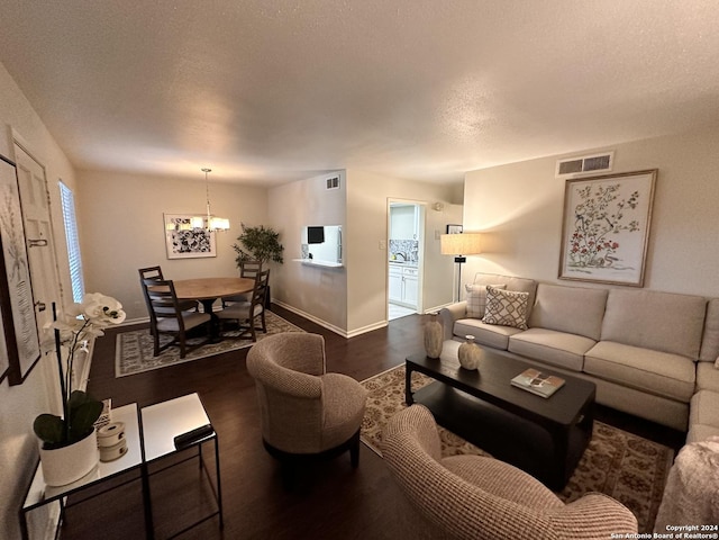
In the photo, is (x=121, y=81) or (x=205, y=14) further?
(x=121, y=81)

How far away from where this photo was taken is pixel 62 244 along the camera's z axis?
2705mm

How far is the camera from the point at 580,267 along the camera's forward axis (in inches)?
128

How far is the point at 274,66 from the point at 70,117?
199 cm

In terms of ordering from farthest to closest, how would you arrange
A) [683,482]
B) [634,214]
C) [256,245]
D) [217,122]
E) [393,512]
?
1. [256,245]
2. [634,214]
3. [217,122]
4. [393,512]
5. [683,482]

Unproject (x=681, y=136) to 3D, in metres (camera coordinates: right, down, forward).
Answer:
(2.89, -1.19, 2.64)

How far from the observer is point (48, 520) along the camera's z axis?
4.67 ft

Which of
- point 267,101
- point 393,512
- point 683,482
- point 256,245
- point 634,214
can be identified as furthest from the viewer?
point 256,245

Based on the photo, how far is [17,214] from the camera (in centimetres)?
139

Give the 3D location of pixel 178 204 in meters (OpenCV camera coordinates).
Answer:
(-3.18, -1.15, 5.16)

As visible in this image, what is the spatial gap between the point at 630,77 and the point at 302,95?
193cm

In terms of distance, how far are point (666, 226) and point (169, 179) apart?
21.8 ft

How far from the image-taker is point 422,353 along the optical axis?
8.65 ft

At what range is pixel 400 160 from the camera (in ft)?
12.0

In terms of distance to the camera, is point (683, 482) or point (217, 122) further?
point (217, 122)

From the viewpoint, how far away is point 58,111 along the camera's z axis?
2.22 m

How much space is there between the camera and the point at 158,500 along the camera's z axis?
1702mm

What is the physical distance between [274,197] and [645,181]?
18.2ft

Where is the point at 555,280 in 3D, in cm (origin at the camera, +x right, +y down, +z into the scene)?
(231, 13, 347)

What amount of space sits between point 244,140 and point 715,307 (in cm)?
439

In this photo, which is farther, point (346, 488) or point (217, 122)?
point (217, 122)

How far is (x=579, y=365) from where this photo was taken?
2.57 meters

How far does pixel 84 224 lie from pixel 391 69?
5179 mm
